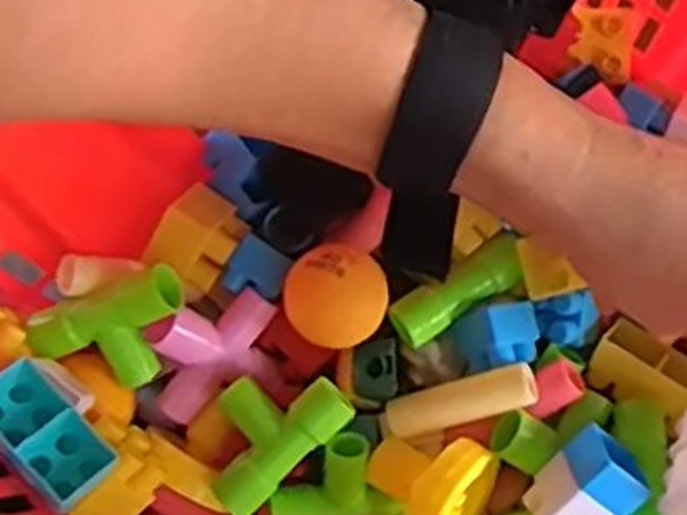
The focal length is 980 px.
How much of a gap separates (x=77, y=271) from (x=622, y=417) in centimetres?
20.8

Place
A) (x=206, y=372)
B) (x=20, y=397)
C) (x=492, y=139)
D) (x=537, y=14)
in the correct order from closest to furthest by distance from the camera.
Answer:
1. (x=492, y=139)
2. (x=537, y=14)
3. (x=20, y=397)
4. (x=206, y=372)

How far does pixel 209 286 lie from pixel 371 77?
0.520ft

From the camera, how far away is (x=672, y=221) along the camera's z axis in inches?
10.03

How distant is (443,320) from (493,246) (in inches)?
1.40

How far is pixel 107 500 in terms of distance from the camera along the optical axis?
13.67 inches

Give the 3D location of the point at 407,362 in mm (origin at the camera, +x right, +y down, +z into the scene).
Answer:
(25, 41, 384)

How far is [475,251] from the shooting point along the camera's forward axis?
37.6 cm

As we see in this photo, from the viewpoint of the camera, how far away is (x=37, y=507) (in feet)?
1.08

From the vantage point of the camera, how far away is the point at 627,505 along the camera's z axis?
1.095 ft

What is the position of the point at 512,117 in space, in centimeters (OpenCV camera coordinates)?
(4.3, -3.6, 24.8)

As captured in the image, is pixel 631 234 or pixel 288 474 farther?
pixel 288 474

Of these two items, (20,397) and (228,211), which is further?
(228,211)

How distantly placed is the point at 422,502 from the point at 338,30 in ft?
0.56

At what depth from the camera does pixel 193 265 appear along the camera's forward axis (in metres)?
0.38

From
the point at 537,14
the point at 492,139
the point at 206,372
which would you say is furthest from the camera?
the point at 206,372

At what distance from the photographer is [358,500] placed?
36.6cm

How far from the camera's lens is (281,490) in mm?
365

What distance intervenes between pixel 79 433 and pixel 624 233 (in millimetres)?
192

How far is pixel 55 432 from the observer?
1.094 feet

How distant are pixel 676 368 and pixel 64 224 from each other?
24.9cm

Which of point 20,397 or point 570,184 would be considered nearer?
point 570,184

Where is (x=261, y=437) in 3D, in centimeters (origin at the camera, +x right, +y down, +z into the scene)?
(-3.0, 6.6, 36.2)
